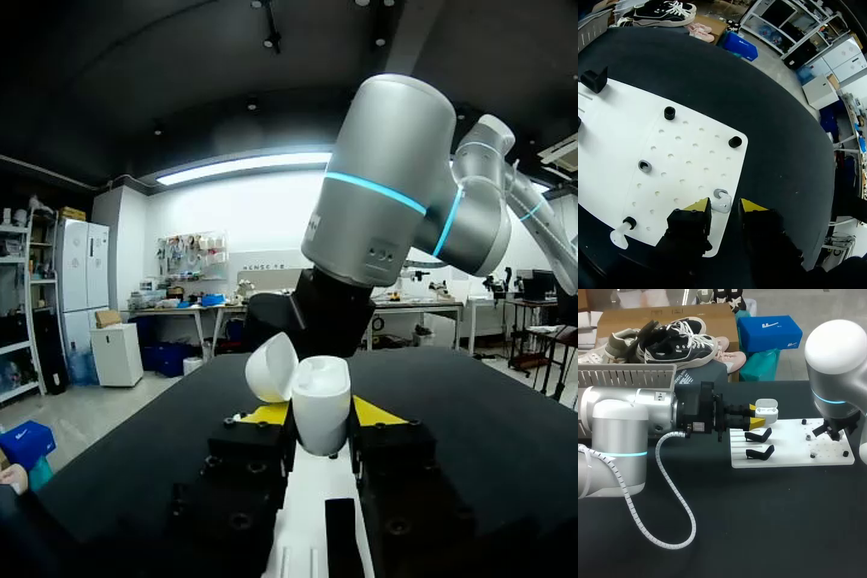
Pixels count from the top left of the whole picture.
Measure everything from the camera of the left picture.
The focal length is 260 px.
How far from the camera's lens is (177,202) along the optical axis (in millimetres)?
3456

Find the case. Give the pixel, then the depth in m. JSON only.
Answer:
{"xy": [320, 405], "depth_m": 0.093}

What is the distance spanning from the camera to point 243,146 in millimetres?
2828

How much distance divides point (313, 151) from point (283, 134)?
1.668 ft

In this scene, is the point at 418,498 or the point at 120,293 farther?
the point at 120,293

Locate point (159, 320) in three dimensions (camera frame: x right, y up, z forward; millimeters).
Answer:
(-1834, -416, 3230)

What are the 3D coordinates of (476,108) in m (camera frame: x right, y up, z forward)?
(2.293, 2.460, 2.000)

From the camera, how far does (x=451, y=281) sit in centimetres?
245.7

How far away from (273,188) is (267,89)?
1373 mm

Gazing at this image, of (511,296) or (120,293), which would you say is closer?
(511,296)

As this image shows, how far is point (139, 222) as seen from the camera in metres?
3.363

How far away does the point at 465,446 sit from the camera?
0.203 metres

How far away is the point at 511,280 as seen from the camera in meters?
2.607

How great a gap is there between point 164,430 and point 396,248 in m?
0.375

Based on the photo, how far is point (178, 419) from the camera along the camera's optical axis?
1.090 feet

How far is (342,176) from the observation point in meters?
0.182

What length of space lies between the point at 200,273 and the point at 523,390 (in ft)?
11.377

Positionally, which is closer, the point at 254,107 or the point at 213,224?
the point at 254,107
